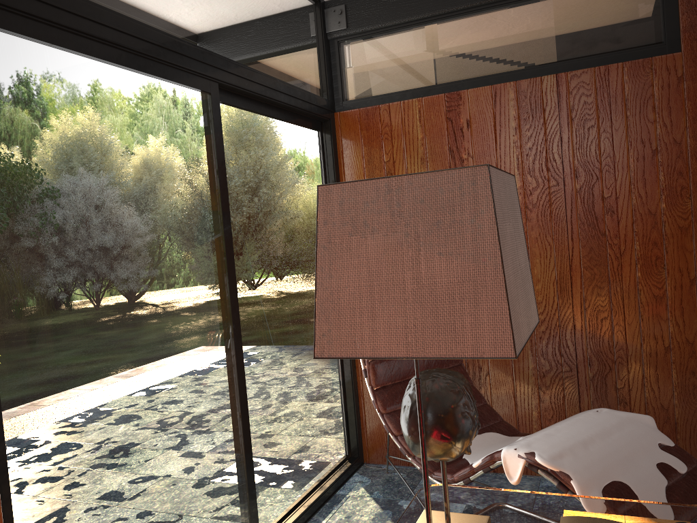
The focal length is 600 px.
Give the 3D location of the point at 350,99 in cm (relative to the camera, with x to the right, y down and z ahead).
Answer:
(1, -89, 332)

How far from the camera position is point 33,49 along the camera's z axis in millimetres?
1587

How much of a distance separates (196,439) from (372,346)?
1.40 metres

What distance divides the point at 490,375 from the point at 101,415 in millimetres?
1991

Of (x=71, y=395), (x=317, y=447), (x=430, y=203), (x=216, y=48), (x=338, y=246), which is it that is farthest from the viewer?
(x=317, y=447)

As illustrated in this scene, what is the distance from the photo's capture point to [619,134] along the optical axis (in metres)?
2.79

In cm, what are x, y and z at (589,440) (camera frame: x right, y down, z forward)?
(80, 60, 201)

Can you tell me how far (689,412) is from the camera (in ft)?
9.04

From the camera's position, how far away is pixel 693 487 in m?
1.92

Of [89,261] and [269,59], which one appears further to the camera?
[269,59]

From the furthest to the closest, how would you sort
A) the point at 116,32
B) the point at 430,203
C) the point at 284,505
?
1. the point at 284,505
2. the point at 116,32
3. the point at 430,203

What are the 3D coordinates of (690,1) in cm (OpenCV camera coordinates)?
(150, -114, 264)

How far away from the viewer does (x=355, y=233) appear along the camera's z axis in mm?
935

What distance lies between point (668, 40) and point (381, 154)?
4.68ft

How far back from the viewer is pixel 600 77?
2801 mm

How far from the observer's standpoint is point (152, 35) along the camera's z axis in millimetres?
1995

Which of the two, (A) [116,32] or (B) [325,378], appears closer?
(A) [116,32]

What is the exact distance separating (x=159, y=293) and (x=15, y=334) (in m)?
0.53

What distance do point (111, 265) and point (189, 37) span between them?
93cm

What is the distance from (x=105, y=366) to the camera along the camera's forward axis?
68.8 inches

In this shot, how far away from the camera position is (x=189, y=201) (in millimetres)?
2148

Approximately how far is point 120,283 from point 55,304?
0.78 ft

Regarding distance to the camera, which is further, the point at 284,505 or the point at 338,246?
the point at 284,505
